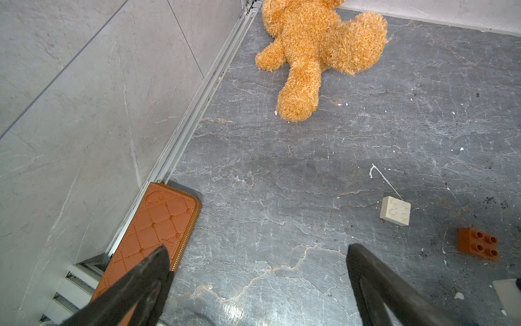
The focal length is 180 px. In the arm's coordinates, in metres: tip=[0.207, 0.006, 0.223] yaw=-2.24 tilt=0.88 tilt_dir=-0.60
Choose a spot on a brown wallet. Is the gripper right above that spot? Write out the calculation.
Brown wallet: pixel (169, 208)
Where the gripper would land: (272, 246)
Gap right in the picture ~ -0.167 m
Gap up in the picture ~ 0.054 m
Picture right, in the arm's axes = (cos(yaw), sin(yaw)) = (cos(-2.24), sin(-2.24)) = (-0.620, -0.784)
Picture up, in the arm's axes = (-sin(yaw), cos(yaw)) = (0.784, -0.620)
Move = gap right * picture right + gap up * picture up = -0.167 * (-0.620, -0.784) + 0.054 * (0.784, -0.620) = (0.146, 0.097) m
Goal = tip + move = (0.207, 0.006) + (0.146, 0.097) = (0.353, 0.103) m
Distance to move = sqrt(0.146**2 + 0.097**2) = 0.175 m
Lined up (within 0.02 m)? 0.175 >= 0.02, so no
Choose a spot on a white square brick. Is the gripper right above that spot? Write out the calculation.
White square brick: pixel (395, 212)
Where the gripper would land: (272, 246)
Gap right in the picture ~ 0.187 m
Gap up in the picture ~ 0.043 m
Picture right, in the arm's axes = (cos(yaw), sin(yaw)) = (cos(-2.24), sin(-2.24)) = (-0.620, -0.784)
Picture up, in the arm's axes = (-sin(yaw), cos(yaw)) = (0.784, -0.620)
Move = gap right * picture right + gap up * picture up = 0.187 * (-0.620, -0.784) + 0.043 * (0.784, -0.620) = (-0.082, -0.173) m
Goal = tip + move = (0.207, 0.006) + (-0.082, -0.173) = (0.125, -0.167) m
Distance to move = sqrt((-0.082)**2 + (-0.173)**2) = 0.191 m
Lined up (within 0.02 m)? 0.191 >= 0.02, so no
